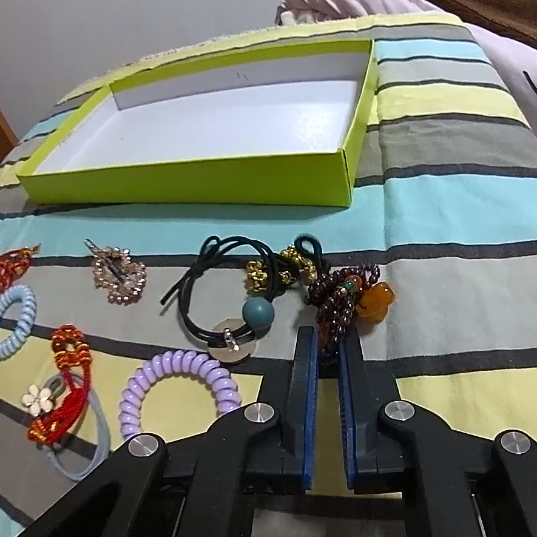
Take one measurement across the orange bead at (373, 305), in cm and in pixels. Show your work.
Actual span ≈ 1.6 cm
Edges: (365, 318), (388, 284)
Span in the image = √((388 − 365)² + (318 − 284)²) = 41 px
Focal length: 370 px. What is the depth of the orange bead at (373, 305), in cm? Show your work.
Depth = focal length × actual span / span in the image = 370 × 1.6 / 41 = 14.4 cm
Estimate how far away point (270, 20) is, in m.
1.224
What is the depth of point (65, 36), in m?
0.920
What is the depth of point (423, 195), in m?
0.180
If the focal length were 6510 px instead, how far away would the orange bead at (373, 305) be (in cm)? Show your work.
Depth = focal length × actual span / span in the image = 6510 × 1.6 / 41 = 254.0 cm
